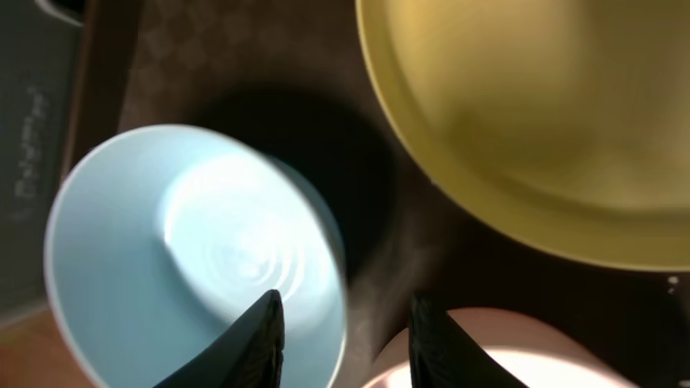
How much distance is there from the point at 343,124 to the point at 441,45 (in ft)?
0.160

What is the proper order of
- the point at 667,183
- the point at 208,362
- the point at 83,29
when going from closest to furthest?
the point at 208,362 → the point at 667,183 → the point at 83,29

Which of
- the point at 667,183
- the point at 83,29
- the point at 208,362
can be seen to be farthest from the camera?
the point at 83,29

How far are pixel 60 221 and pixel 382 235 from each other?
5.01 inches

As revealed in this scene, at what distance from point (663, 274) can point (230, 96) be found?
0.189 meters

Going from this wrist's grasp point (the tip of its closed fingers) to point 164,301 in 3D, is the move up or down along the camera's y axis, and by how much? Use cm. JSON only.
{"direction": "down", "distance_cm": 1.9}

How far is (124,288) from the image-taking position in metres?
0.160

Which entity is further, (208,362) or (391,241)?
(391,241)

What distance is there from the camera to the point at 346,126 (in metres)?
0.148

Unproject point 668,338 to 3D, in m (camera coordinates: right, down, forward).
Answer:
(0.127, 0.057, 0.135)

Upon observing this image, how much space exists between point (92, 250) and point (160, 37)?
3.91 inches

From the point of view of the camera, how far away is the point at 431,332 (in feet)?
0.230

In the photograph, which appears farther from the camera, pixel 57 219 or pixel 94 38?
pixel 94 38

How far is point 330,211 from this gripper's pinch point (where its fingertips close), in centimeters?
6.6

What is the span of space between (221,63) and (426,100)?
0.299ft

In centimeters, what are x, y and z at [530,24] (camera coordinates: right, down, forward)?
(6.9, -6.1, 12.6)

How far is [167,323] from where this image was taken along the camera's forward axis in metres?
0.167

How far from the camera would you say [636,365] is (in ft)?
0.456

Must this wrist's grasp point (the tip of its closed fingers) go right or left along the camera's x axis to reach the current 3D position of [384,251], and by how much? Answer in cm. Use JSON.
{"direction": "right", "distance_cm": 1.9}

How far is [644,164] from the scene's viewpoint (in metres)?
0.126

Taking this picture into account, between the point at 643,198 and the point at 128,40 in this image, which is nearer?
the point at 643,198

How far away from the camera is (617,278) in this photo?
135mm

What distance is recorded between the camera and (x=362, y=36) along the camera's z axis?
0.397 feet

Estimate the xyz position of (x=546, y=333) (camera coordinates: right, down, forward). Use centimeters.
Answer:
(7.4, 5.2, 12.6)

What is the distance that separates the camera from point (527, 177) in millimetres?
135

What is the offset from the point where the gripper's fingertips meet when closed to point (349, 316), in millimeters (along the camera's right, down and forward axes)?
(4, 23, 68)
